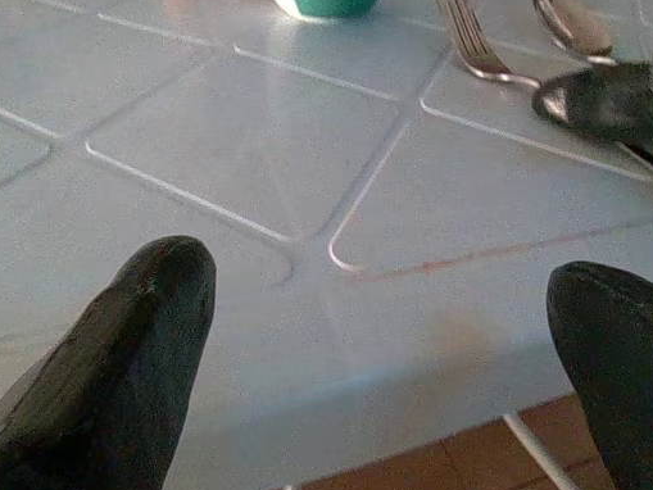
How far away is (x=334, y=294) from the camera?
13.6 cm

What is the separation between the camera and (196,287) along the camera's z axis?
3.62 inches

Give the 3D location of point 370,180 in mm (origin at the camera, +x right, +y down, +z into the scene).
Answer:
(15, -22, 178)

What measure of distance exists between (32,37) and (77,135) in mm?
122

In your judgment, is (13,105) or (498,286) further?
(13,105)

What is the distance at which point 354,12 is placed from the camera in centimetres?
29.7

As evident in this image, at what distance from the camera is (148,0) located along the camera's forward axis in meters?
0.33

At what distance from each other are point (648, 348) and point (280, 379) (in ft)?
0.24

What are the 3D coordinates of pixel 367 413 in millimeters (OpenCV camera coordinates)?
(10, 39, 121)

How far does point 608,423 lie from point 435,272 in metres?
0.07

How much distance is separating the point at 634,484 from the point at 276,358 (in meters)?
0.07

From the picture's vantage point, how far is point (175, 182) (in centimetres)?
17.3

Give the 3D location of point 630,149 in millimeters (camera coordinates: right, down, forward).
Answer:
(115, -36, 190)

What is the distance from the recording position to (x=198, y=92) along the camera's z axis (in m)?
0.23

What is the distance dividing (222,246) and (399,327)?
56mm

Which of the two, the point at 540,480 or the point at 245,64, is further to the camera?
the point at 540,480

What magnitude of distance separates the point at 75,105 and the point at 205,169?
0.254ft

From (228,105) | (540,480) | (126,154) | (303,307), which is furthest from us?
(540,480)

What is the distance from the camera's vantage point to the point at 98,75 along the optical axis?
0.24m

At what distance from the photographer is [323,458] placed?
12.4 centimetres

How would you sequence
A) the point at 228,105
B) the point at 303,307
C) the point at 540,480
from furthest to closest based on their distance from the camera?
the point at 540,480
the point at 228,105
the point at 303,307

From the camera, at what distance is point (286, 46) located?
270 millimetres
